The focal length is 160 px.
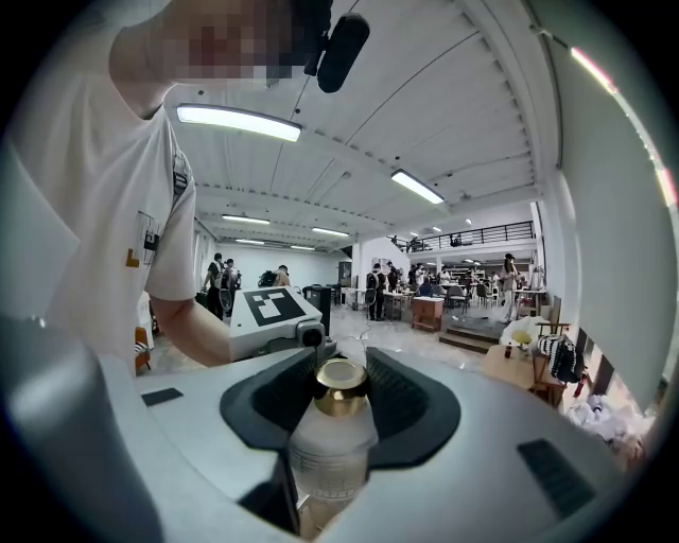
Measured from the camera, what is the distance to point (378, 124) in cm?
140.3

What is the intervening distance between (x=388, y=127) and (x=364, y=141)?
0.366m

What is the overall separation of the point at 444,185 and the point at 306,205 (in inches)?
115.81

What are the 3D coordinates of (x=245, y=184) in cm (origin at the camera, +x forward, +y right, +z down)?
(261.6, -188.8, -168.0)

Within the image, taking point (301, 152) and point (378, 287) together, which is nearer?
point (301, 152)

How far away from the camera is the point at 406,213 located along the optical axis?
3.895 metres

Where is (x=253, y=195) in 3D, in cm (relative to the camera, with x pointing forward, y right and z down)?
(300.6, -193.1, -160.8)

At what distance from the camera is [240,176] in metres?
2.351

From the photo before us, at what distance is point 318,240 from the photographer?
17.760 ft

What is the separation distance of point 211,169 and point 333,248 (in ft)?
13.246

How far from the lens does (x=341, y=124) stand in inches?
56.86

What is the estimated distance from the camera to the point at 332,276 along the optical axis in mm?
5546

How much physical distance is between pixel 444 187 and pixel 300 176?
8.596 feet

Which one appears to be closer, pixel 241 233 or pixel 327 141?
pixel 327 141

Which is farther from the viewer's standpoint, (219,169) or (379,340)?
(379,340)

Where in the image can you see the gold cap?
(341, 385)

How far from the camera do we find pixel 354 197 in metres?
3.275

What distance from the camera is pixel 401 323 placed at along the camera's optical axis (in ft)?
13.330
